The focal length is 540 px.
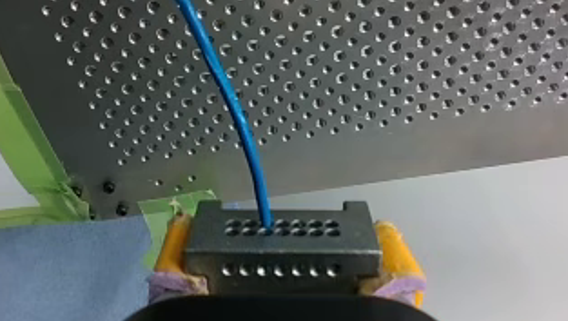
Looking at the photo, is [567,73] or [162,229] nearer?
[567,73]

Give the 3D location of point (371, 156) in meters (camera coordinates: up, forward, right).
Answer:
(0.003, 0.452, 0.072)

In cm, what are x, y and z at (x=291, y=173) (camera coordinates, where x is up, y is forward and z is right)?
(-1.1, 46.1, 0.6)

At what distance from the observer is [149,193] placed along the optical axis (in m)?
0.475

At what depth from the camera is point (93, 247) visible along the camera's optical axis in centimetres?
62.8

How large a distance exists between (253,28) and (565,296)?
0.615 m

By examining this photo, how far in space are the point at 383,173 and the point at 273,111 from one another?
114 mm

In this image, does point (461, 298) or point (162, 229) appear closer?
point (162, 229)

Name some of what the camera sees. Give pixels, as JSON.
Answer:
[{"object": "black connector", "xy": [280, 242]}, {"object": "blue cable", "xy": [229, 93]}]

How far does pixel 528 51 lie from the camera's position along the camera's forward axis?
0.390m

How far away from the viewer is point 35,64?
37.9 centimetres

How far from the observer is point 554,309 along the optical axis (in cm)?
76.7

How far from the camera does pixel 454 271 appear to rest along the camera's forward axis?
0.687m

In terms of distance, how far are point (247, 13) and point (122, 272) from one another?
15.42 inches

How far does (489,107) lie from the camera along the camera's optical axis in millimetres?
422

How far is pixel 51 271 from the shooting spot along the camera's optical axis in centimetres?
61.6

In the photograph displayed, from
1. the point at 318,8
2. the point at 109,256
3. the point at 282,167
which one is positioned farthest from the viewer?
the point at 109,256

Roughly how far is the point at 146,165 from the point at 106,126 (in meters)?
0.048
